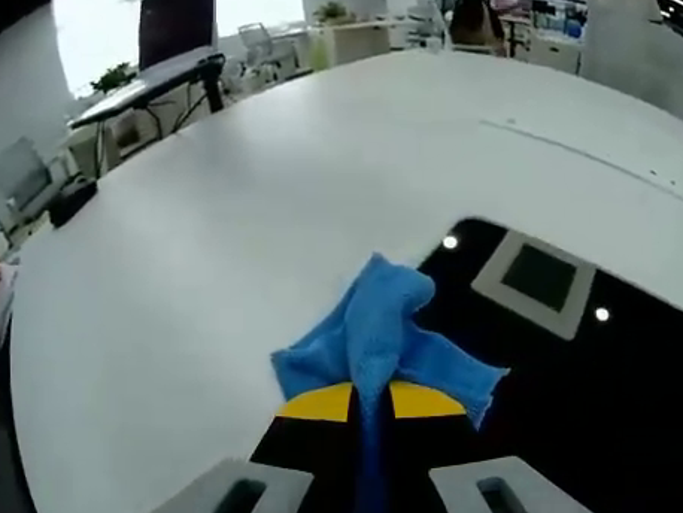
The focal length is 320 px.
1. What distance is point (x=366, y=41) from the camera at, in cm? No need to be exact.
317 centimetres
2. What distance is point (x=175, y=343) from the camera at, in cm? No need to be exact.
17 centimetres
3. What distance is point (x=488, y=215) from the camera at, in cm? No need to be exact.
21 centimetres
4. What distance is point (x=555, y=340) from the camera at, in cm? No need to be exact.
13 centimetres
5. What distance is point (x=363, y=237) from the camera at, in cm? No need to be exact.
21 centimetres
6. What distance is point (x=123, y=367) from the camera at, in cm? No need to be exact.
16 centimetres
